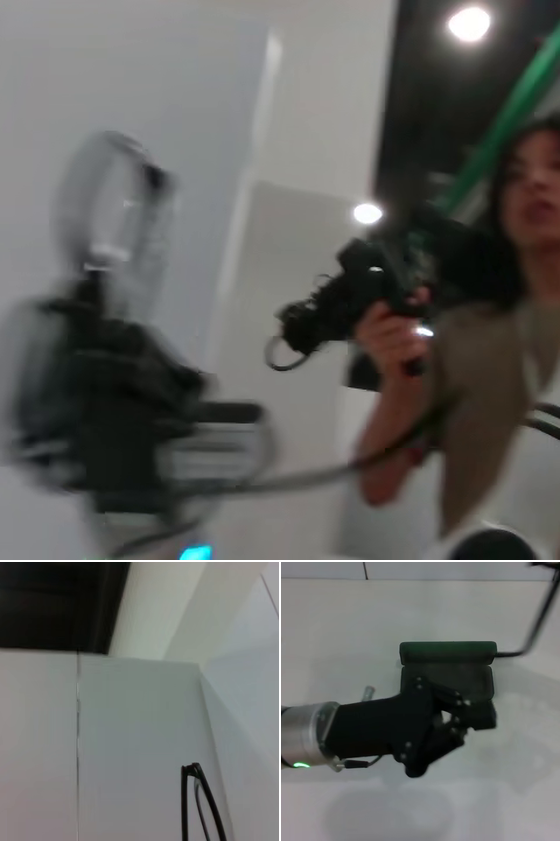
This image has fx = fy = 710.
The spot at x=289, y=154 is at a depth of 1.83m.
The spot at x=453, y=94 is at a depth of 3.90m.
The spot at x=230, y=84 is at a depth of 0.95m.
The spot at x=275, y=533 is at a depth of 1.46m.
